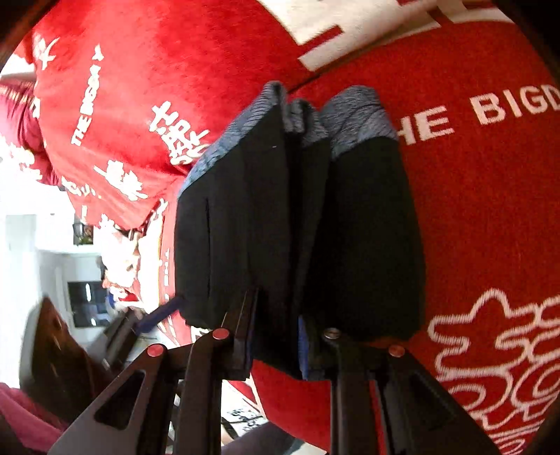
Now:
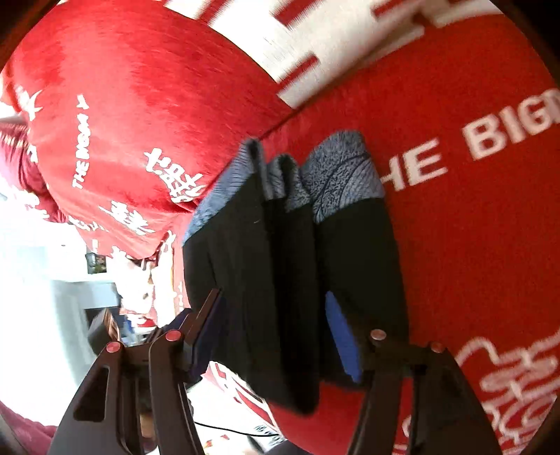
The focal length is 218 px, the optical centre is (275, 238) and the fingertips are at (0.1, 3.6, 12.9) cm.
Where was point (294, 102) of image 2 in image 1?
[313, 66]
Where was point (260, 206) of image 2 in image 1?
[280, 137]
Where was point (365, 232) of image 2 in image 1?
[380, 164]
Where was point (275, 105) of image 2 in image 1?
[295, 67]
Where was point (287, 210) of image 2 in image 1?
[305, 144]
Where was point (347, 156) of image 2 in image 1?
[364, 103]
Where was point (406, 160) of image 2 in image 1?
[417, 120]
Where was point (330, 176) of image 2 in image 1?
[347, 118]
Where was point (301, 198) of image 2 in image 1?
[320, 133]
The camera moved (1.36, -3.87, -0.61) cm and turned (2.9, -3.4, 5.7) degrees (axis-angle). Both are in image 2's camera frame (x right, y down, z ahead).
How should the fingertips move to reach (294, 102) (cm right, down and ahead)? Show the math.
Same point in image 1: (313, 66)
Lens distortion: too large to triangulate
Depth ≈ 18.0 cm
Right of the camera ≈ 1.8 cm
Down from the camera ≈ -13.1 cm
From the fingertips = (right, down, depth) − fingertips = (1.8, -13.1, 18.0) − (0.1, 3.6, 12.9) = (1.7, -16.7, 5.1) cm
Would closing now pinch that exact spot? no
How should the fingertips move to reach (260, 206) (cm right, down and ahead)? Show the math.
Same point in image 1: (280, 137)
Lens distortion: too large to triangulate
Depth ≈ 14.1 cm
Right of the camera = (x − centre x) × depth ÷ focal length = (260 − 275) × 14.1 ÷ 218 = -1.0 cm
Down from the camera = (y − centre y) × depth ÷ focal length = (206 − 238) × 14.1 ÷ 218 = -2.1 cm
From the fingertips = (right, down, depth) − fingertips = (-1.0, -2.1, 14.1) − (0.1, 3.6, 12.9) = (-1.1, -5.7, 1.2) cm
Would closing now pinch that exact spot? no
